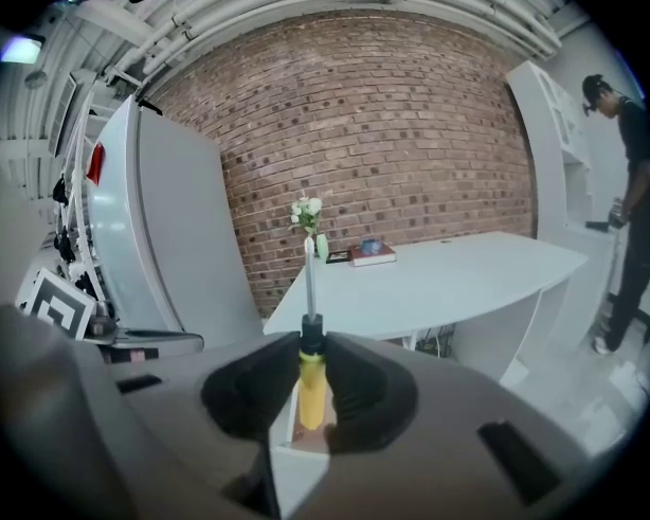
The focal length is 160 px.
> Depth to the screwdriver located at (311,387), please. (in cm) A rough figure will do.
10 cm, roughly.
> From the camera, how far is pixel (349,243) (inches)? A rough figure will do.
It's 33 in away.
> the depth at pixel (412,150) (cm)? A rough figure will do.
I'd say 69 cm.
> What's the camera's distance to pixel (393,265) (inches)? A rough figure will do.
Roughly 23 in.
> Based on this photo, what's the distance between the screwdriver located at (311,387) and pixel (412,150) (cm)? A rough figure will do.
Around 101 cm, point to point.
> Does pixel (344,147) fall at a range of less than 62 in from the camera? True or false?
true
